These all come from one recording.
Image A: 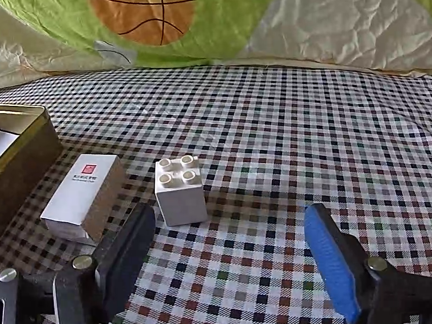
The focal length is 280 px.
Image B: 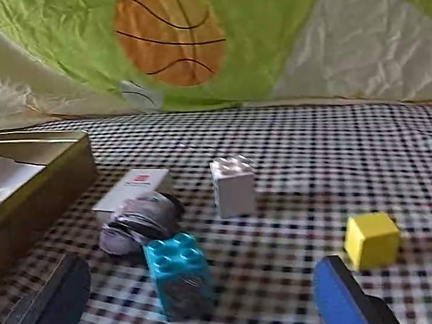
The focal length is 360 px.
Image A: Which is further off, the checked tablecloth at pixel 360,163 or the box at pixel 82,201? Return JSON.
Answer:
{"result": "checked tablecloth"}
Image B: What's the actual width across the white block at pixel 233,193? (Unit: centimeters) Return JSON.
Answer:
{"result_cm": 3.3}
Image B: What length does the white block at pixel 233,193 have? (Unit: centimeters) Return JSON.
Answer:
{"result_cm": 5.0}
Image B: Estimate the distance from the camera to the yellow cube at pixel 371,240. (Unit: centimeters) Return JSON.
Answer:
{"result_cm": 20.6}
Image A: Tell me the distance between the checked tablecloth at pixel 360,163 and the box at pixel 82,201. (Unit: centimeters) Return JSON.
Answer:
{"result_cm": 23.4}
